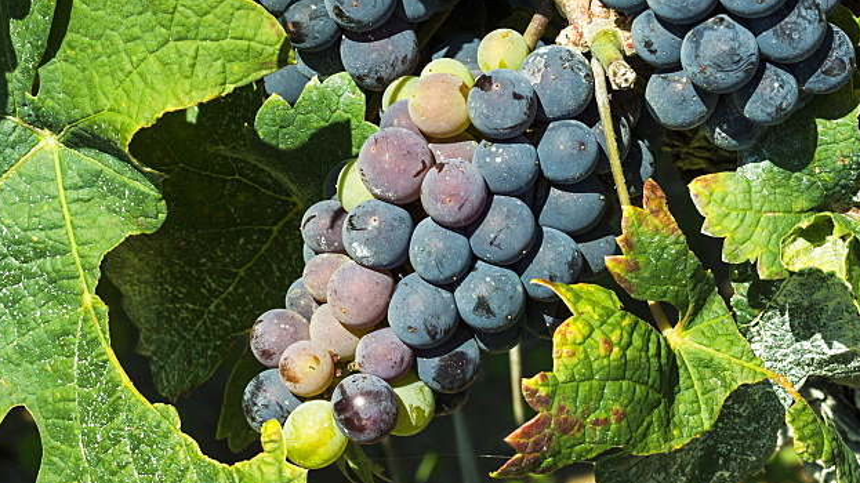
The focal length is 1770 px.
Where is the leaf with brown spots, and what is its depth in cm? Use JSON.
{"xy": [635, 356], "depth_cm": 35.7}
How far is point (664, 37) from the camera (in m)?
0.349
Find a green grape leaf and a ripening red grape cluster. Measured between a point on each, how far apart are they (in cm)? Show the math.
Green grape leaf: at (228, 220), depth ≈ 41.4 cm
Ripening red grape cluster: at (442, 246), depth ≈ 35.3 cm
Offset in the image plane ≈ 4.6 cm
Depth offset = 41.4 − 35.3 = 6.1 cm
Distance = √(offset in the image plane² + depth offset²) = √(4.6² + 6.1²) = 7.6 cm
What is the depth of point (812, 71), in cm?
35.2
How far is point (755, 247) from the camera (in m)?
0.368
